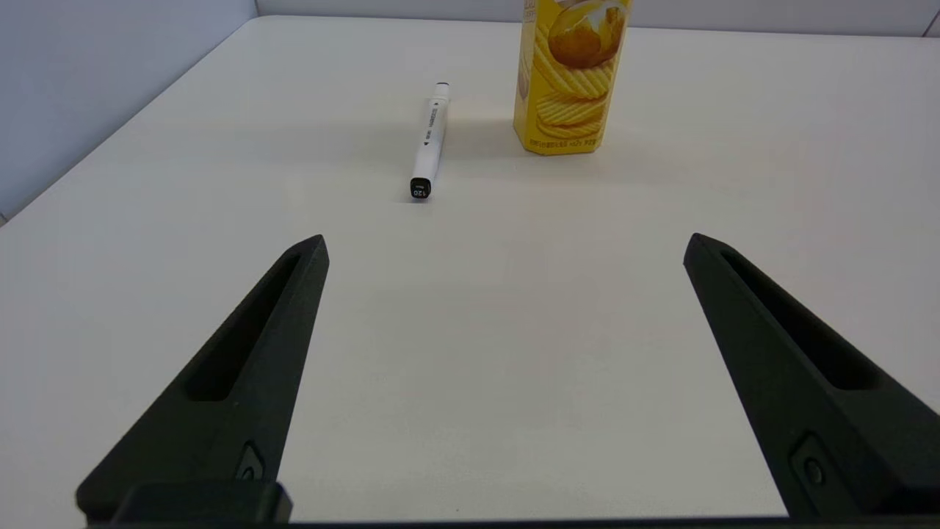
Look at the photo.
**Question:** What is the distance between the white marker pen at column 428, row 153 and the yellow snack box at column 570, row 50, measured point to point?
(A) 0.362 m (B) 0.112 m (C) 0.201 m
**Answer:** (B) 0.112 m

